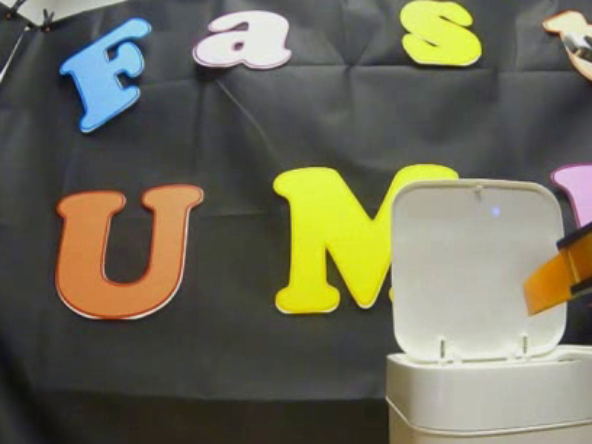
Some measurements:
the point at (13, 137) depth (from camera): 34.8 in.
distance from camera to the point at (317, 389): 27.7 in.
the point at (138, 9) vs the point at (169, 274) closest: The point at (169, 274).
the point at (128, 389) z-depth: 27.6 in.
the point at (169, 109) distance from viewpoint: 37.0 in.
